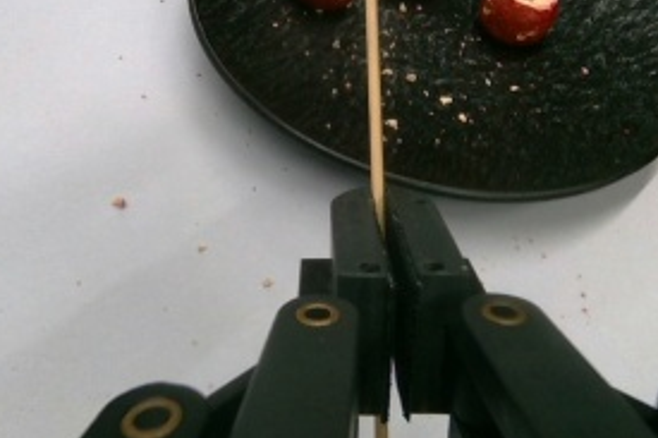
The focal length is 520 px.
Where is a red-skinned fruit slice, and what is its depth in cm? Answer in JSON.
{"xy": [518, 15], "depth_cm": 20.9}
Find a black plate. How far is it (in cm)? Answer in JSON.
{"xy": [522, 123], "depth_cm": 19.5}
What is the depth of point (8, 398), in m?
0.14
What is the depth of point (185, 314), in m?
0.15
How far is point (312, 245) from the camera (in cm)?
17.1
